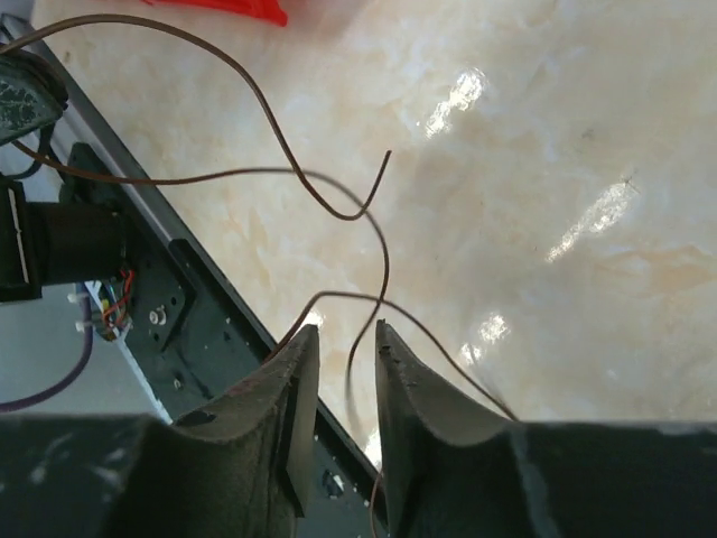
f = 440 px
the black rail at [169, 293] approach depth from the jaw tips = 12 cm.
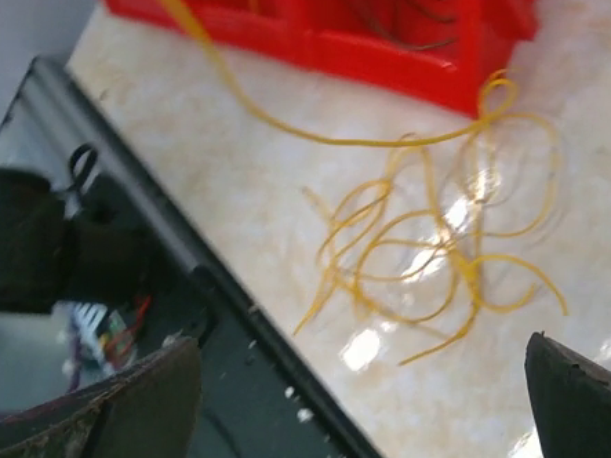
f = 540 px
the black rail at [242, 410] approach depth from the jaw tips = 8 cm.
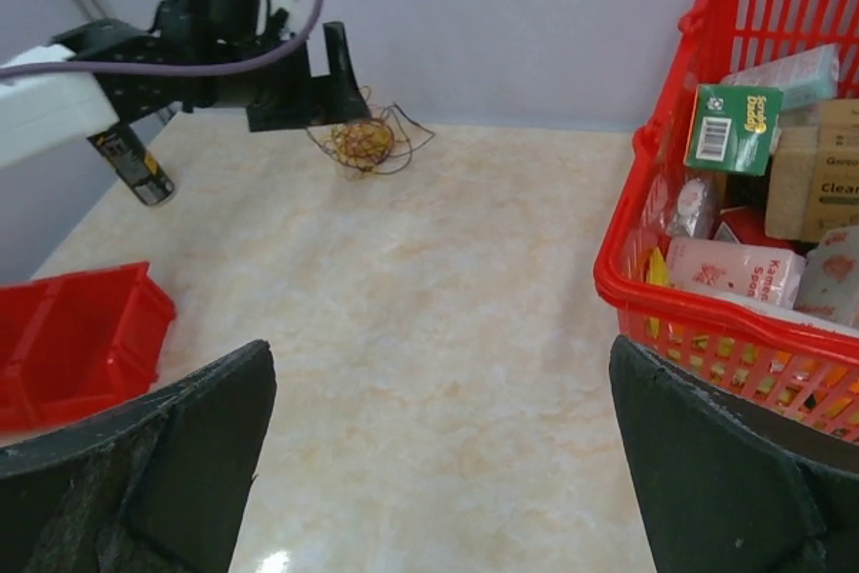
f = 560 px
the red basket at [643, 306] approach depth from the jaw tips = 12 cm.
